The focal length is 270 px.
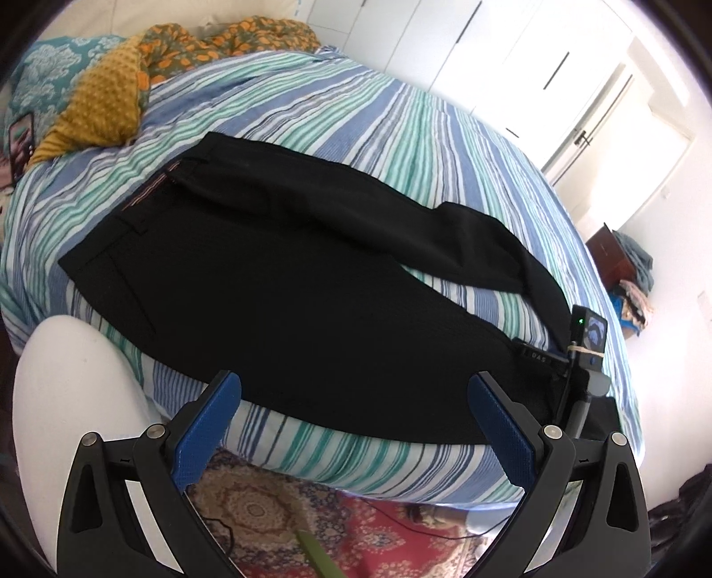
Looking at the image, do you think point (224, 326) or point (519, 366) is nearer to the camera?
point (224, 326)

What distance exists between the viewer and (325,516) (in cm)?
50.1

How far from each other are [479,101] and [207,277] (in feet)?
7.93

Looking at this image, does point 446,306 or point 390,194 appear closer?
point 446,306

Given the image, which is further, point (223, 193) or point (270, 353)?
point (223, 193)

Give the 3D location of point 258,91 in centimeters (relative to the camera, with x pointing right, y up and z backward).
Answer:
(-23.5, 50.9, -52.3)

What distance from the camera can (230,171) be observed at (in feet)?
1.04

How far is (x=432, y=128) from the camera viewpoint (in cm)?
81.3

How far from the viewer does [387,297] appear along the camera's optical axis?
0.30 metres

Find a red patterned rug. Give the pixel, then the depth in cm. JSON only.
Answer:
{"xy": [337, 524], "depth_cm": 49.7}

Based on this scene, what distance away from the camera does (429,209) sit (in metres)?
0.47

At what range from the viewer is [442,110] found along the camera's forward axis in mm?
1093

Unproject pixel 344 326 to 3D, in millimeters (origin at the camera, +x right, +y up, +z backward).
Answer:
(-7, -31, -260)

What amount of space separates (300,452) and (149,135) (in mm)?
558

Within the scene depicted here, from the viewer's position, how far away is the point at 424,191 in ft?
1.64

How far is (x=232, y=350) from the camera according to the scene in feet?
0.68

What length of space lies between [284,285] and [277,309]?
2.9cm

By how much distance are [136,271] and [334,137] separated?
45.2 centimetres

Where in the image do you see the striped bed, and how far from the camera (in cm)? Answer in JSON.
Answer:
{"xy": [400, 133], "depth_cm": 64.9}
